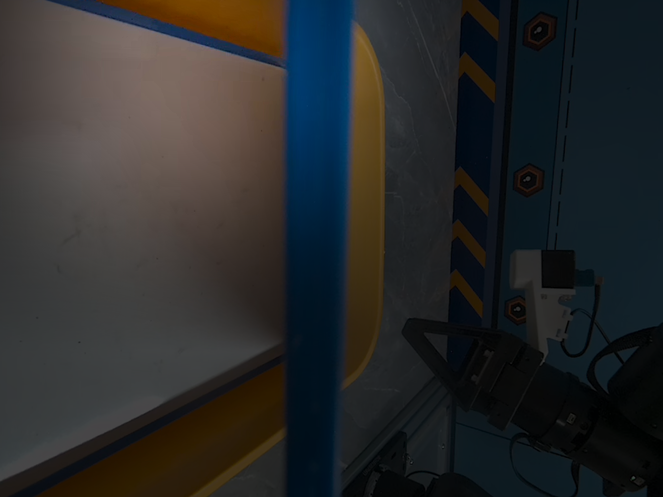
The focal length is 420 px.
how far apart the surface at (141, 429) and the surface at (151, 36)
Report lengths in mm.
218
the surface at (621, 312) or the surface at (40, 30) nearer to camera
surface at (40, 30)
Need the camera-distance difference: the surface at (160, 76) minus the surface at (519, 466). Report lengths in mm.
-485
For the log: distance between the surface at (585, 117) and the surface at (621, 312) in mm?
263
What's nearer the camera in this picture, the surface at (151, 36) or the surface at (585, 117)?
surface at (151, 36)
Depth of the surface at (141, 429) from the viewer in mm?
248
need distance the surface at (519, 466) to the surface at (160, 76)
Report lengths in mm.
793
